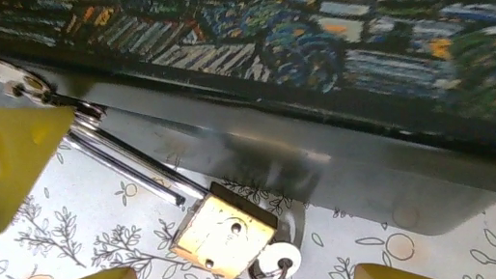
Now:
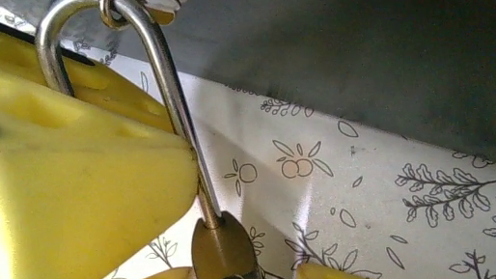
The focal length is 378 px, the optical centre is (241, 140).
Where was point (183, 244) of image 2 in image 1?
[86, 243]
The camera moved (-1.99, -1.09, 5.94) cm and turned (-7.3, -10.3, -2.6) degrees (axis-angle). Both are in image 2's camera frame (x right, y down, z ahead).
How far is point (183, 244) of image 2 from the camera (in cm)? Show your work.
Match in image 1: (86, 243)
Lens distortion: small
With the camera's turn undone = (86, 243) rotated by (7.3, 10.3, 2.6) degrees = (160, 183)
Disparity in y = 183 - 244 = -61 px
Pixels from centre = 183 - 140 = 43 px
Depth = (focal length * move down - pixels from centre * move ahead) / disparity = (378 * (-1.09) - 43 * 5.94) / (-61) = (-412.02 - 255.42) / (-61) = -667.44 / (-61) = 10.9 cm
